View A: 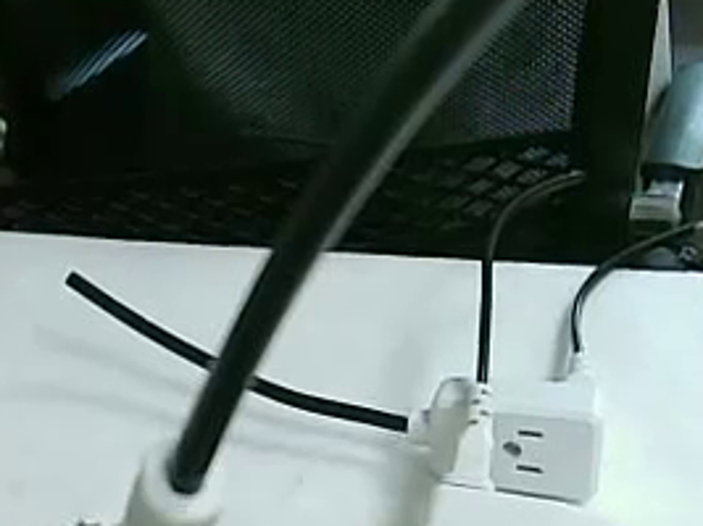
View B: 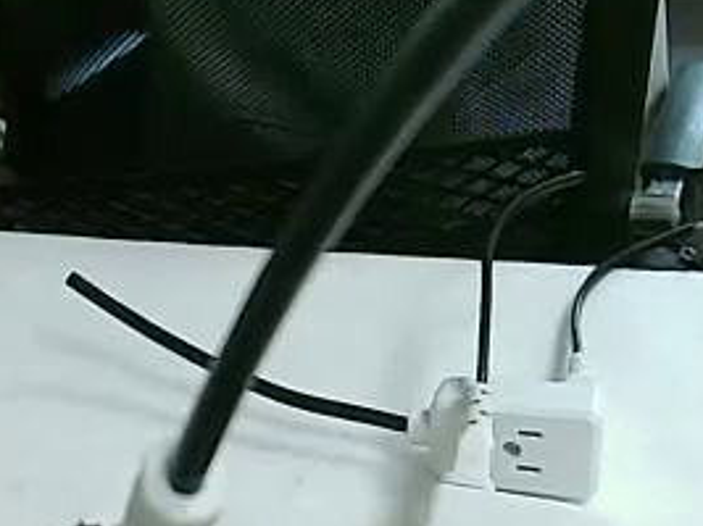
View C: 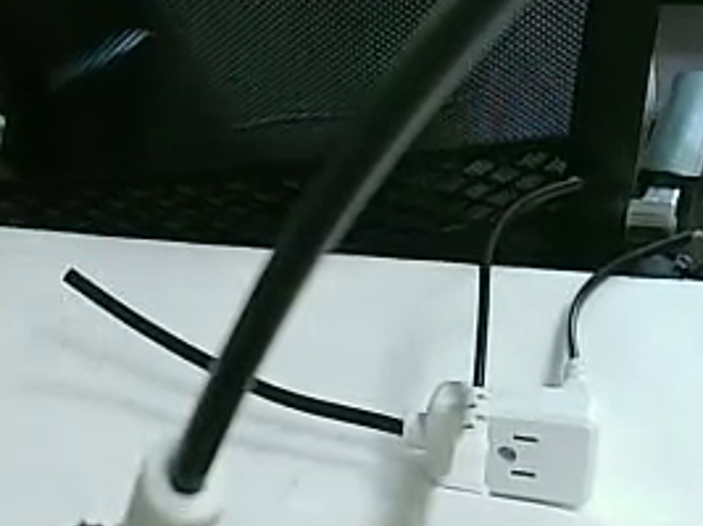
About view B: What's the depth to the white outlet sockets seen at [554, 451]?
34.4 cm.
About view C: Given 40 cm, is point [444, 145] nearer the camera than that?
Nope.
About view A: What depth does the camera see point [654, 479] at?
36.0 cm.
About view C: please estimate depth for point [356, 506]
34.9 cm.
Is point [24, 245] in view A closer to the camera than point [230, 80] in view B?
Yep.
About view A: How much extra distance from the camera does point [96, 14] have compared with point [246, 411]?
37.2 cm.
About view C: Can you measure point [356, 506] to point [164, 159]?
50.5 cm.
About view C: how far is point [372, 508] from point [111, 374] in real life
11.6 cm.
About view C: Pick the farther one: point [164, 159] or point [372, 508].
Point [164, 159].
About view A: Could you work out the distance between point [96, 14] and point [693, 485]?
53.4 cm.
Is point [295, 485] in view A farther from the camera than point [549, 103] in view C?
Nope.
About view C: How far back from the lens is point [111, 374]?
41.2 cm.
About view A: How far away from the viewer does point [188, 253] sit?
49.2 cm.
